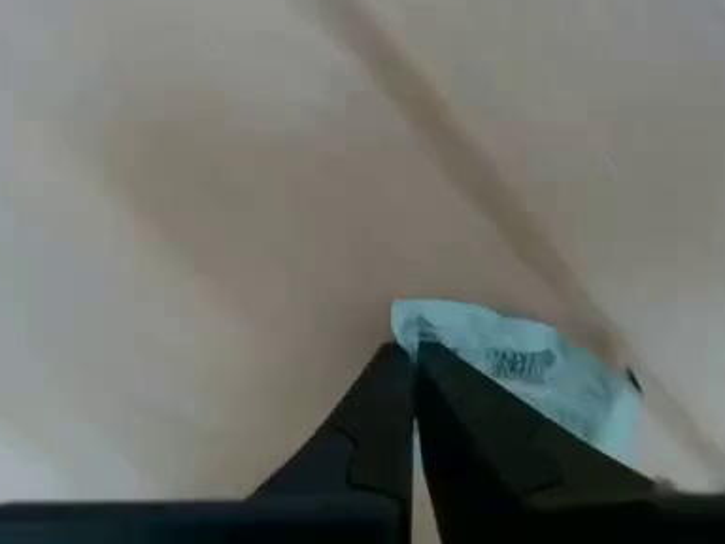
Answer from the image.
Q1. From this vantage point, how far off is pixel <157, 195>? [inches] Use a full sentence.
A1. From the viewpoint of this photo, pixel <157, 195> is 4.4 inches away.

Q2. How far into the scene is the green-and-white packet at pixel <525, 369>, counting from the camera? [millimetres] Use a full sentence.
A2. The green-and-white packet at pixel <525, 369> lies at roughly 120 millimetres from the camera.

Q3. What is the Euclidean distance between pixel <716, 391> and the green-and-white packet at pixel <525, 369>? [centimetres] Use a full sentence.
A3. The real-world distance between pixel <716, 391> and the green-and-white packet at pixel <525, 369> is approximately 3.8 centimetres.

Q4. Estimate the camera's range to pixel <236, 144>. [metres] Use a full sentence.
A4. The distance between the lens and pixel <236, 144> is 0.107 metres.

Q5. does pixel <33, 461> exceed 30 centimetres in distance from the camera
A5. no

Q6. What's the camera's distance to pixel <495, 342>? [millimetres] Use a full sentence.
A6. The camera is separated from pixel <495, 342> by 119 millimetres.

